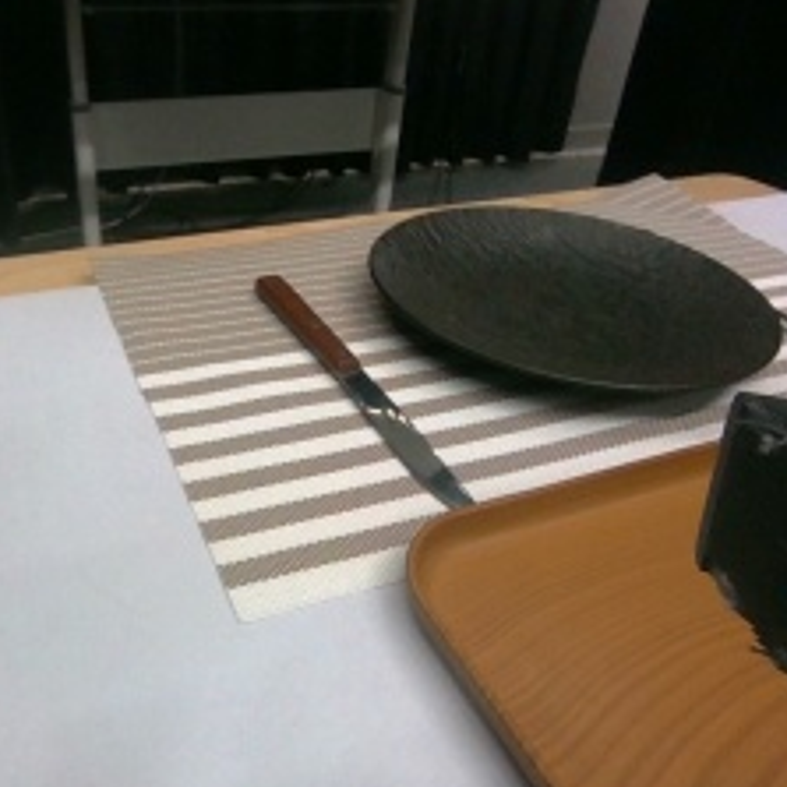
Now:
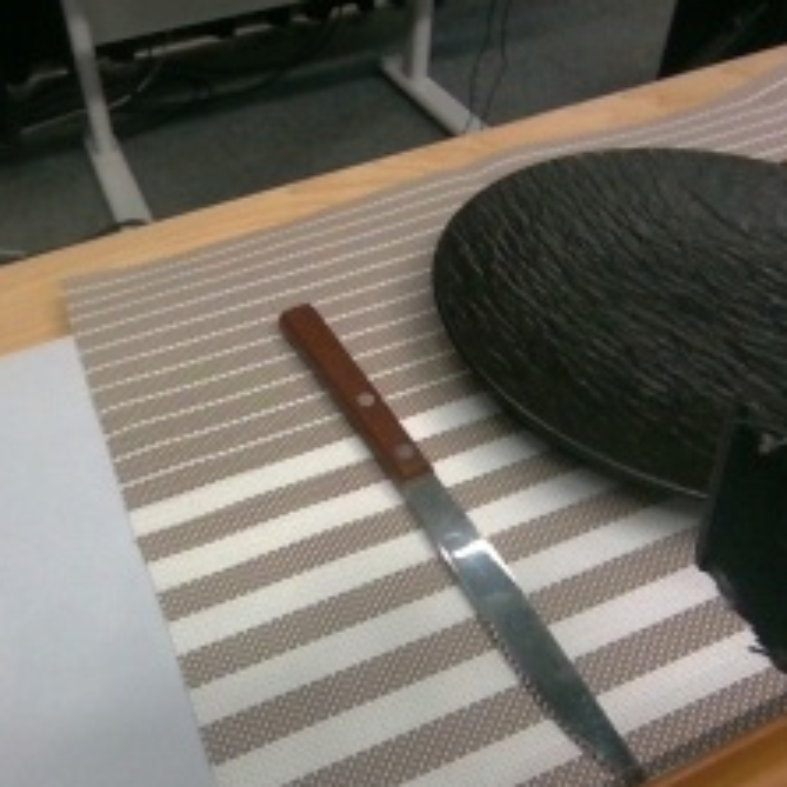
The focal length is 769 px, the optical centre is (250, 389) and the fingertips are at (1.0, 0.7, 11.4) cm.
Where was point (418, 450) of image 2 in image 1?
[352, 355]
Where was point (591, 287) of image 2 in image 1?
[483, 282]
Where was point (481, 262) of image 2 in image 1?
[406, 258]
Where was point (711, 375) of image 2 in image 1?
[560, 333]
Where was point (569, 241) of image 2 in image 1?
[470, 256]
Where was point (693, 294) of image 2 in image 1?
[553, 293]
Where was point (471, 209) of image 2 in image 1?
[401, 228]
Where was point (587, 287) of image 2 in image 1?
[480, 282]
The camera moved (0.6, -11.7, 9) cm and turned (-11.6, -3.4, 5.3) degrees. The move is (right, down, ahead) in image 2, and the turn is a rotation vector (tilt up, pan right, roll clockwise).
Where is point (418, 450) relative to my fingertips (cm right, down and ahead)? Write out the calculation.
In image 1: (352, 355)
Lens distortion: small
With the camera's turn undone = (352, 355) rotated by (11.6, 3.4, -5.3) degrees = (392, 182)
Disparity in y = 182 − 450 = -268 px
Pixels from centre = 182 − 389 = -207 px
Depth = (focal length × move down − pixels from centre × move ahead) ÷ disparity = (769 × (-11.7) − (-207) × 9) ÷ (-268) = (-8997.3 − (-1863)) ÷ (-268) = -7134.3 ÷ (-268) = 26.6 cm
Right of the camera = (x − centre x) × depth ÷ focal length = (418 − 250) × 26.6 ÷ 769 = 5.8 cm
Down from the camera = (y − centre y) × depth ÷ focal length = (450 − 389) × 26.6 ÷ 769 = 2.1 cm
From the fingertips = (right, down, depth) − fingertips = (5.8, 2.1, 26.6) − (1.0, 0.7, 11.4) = (4.8, 1.4, 15.2) cm
Between the fingers? no
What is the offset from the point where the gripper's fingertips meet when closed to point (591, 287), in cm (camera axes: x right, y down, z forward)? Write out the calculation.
In image 1: (483, 282)
Lens distortion: small
With the camera's turn undone = (483, 282) rotated by (11.6, 3.4, -5.3) degrees = (529, 87)
Disparity in y = 87 − 287 = -200 px
Pixels from centre = 87 − 389 = -302 px
Depth = (focal length × move down − pixels from centre × move ahead) ÷ disparity = (769 × (-11.7) − (-302) × 9) ÷ (-200) = (-8997.3 − (-2718)) ÷ (-200) = -6279.3 ÷ (-200) = 31.4 cm
Right of the camera = (x − centre x) × depth ÷ focal length = (591 − 250) × 31.4 ÷ 769 = 13.9 cm
Down from the camera = (y − centre y) × depth ÷ focal length = (287 − 389) × 31.4 ÷ 769 = -4.2 cm
From the fingertips = (right, down, depth) − fingertips = (13.9, -4.2, 31.4) − (1.0, 0.7, 11.4) = (12.9, -4.9, 20.0) cm
Between the fingers? no
